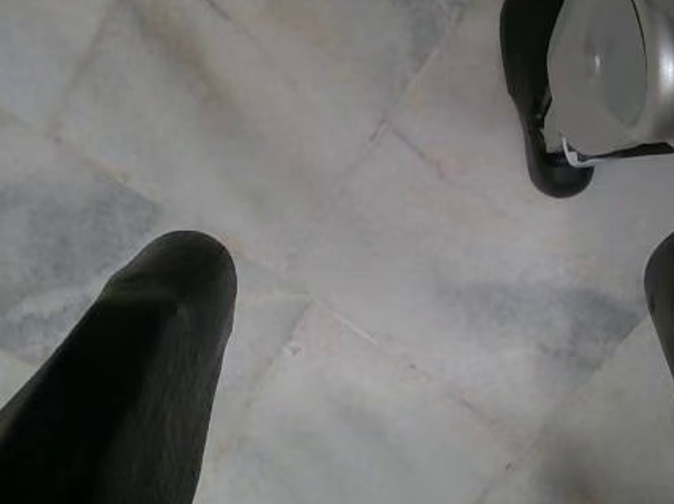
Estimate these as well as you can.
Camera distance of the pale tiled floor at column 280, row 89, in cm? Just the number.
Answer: 59.5
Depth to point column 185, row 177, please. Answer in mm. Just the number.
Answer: 636
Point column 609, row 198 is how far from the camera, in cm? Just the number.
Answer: 56.8
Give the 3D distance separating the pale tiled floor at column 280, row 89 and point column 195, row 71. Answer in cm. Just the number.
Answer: 8.2
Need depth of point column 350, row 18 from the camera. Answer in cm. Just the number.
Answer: 56.6
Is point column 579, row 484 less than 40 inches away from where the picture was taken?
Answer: Yes
